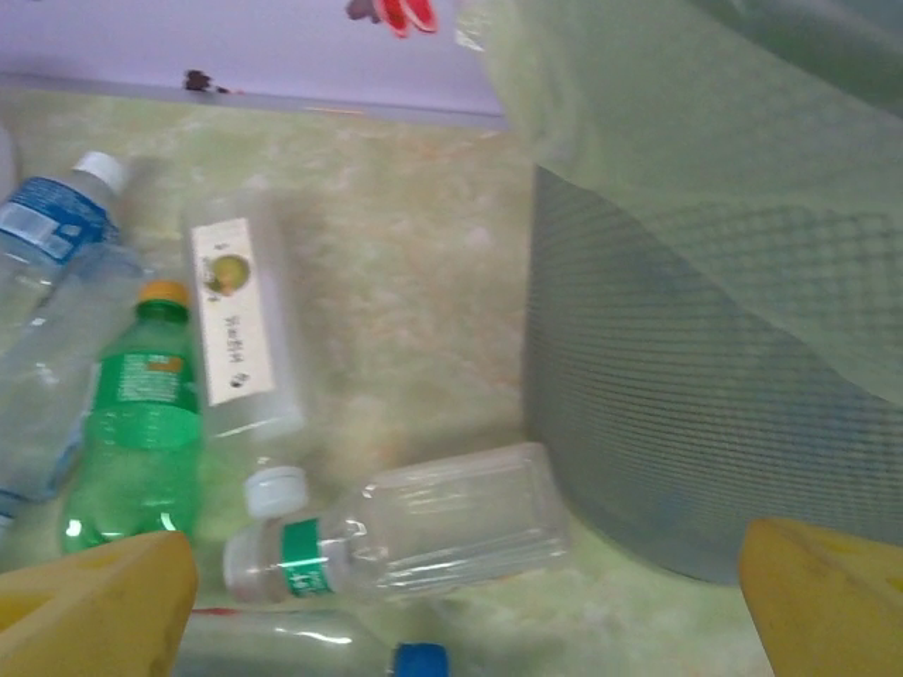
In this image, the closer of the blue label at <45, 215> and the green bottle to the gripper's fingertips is the green bottle.
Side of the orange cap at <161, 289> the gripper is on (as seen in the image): right
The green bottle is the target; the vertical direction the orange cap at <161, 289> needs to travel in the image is down.
